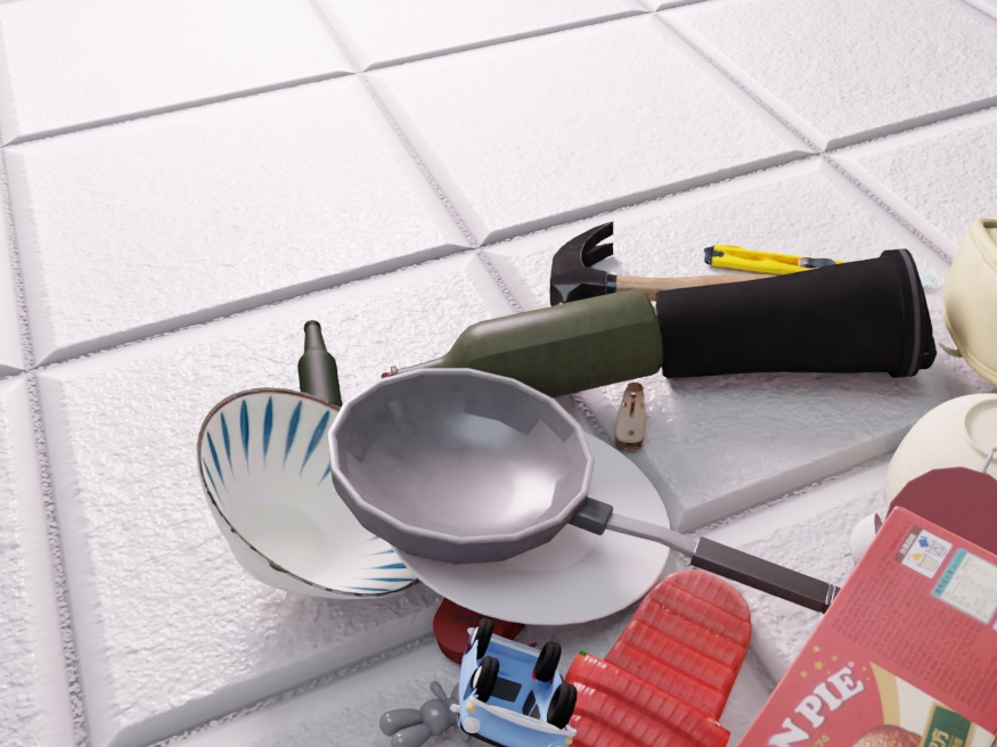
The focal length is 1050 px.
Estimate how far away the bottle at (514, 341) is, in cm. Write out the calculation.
Opposite edges: (391, 373), (656, 319)
Physical size across the view ≈ 21.2 cm
Size in pixels = √((656 - 391)² + (373 - 319)²) = 270 px
Depth = focal length × physical size / size in pixels = 1050 × 21.2 / 270 = 82.4 cm
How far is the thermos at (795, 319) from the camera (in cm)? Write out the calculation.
Opposite edges: (662, 358), (929, 310)
Physical size across the view ≈ 22.4 cm
Size in pixels = √((929 - 662)² + (358 - 310)²) = 271 px
Depth = focal length × physical size / size in pixels = 1050 × 22.4 / 271 = 86.8 cm
